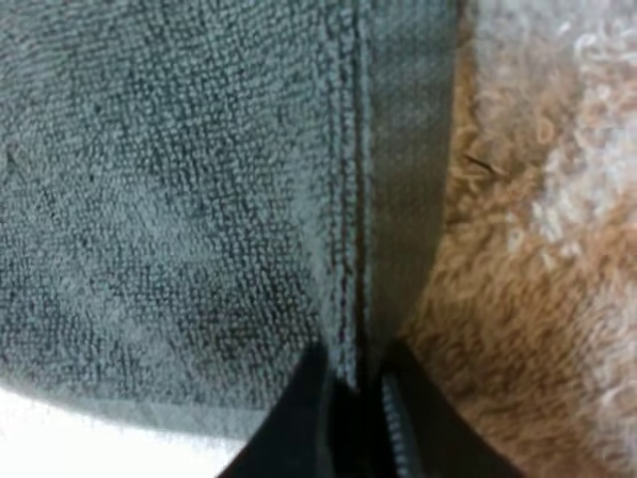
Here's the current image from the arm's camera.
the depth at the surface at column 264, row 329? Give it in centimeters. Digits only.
13.1

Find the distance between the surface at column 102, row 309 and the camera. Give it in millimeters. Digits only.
151

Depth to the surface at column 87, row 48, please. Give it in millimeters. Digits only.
130

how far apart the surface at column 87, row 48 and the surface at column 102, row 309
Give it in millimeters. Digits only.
62

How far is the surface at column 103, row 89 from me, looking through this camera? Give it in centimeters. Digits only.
13.2

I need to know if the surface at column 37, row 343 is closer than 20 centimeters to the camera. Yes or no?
yes

